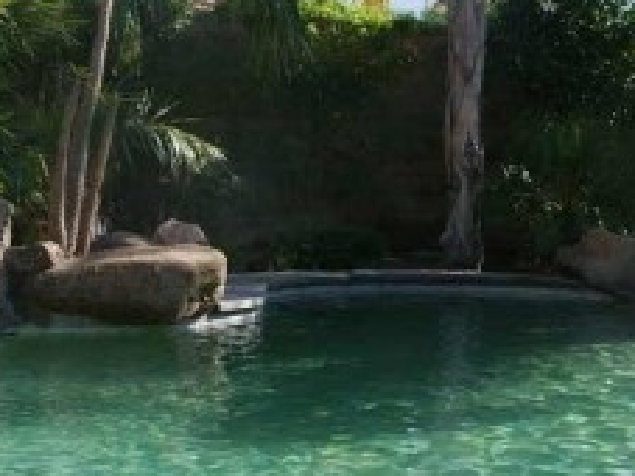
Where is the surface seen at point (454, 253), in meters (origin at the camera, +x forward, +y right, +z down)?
(16.68, 1.62, 0.18)

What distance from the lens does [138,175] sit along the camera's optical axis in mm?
16859

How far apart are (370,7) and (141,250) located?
9382 mm

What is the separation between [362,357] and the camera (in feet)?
34.2

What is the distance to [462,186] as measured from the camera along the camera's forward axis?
55.0 ft

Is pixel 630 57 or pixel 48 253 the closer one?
pixel 48 253

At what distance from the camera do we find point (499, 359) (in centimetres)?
1034

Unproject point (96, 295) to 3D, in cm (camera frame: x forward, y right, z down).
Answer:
(1198, -184, 48)

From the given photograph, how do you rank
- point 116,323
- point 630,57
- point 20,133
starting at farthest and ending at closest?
1. point 630,57
2. point 20,133
3. point 116,323

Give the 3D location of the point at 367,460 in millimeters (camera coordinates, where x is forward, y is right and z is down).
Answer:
(6734, 241, 1054)

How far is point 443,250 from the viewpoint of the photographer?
16879 mm

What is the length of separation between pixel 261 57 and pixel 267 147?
8.35 ft

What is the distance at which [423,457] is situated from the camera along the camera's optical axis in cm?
680

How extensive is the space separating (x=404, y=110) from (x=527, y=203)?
10.6 ft

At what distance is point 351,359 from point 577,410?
8.04ft

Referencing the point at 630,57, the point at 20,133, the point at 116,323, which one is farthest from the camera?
the point at 630,57

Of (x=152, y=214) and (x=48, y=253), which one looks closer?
(x=48, y=253)

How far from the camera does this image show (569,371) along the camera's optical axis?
973 cm

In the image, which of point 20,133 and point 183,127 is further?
point 183,127

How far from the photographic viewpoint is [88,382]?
9104 millimetres

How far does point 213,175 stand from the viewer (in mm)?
17291

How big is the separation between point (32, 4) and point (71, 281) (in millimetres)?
3964

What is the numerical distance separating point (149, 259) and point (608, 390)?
4562mm
